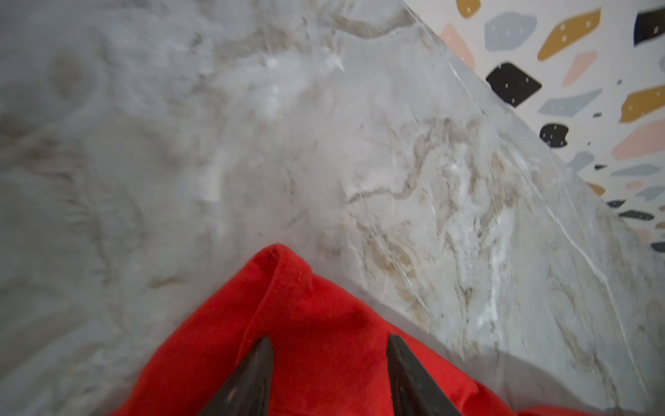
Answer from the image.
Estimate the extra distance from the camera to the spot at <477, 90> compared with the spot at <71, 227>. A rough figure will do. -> around 5 in
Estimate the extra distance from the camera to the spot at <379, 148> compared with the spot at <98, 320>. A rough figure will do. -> around 3 in
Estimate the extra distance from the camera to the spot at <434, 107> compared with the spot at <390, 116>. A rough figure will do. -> around 1 in
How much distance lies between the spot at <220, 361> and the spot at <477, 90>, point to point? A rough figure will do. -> around 11 in
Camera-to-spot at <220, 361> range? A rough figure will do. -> around 3 in
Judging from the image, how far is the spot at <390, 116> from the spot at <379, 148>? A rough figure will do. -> around 1 in
